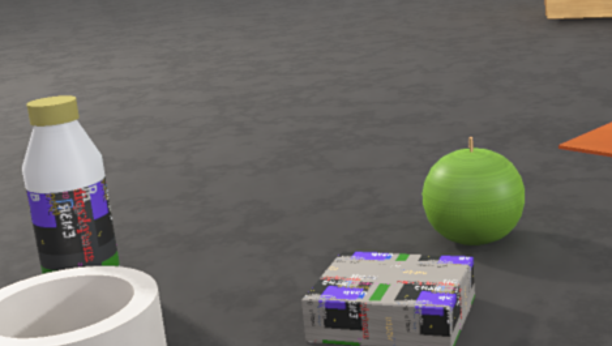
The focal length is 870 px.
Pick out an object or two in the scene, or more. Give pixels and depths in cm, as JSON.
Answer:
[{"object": "box", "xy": [390, 302], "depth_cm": 48.2}]

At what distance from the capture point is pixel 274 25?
6.464 feet

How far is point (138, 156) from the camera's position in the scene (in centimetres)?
95.7

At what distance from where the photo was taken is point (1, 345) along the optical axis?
438mm

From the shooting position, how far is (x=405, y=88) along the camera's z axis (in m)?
1.18

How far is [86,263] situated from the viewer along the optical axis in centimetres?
58.5

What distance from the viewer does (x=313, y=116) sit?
3.477ft

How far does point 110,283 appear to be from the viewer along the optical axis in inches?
20.12
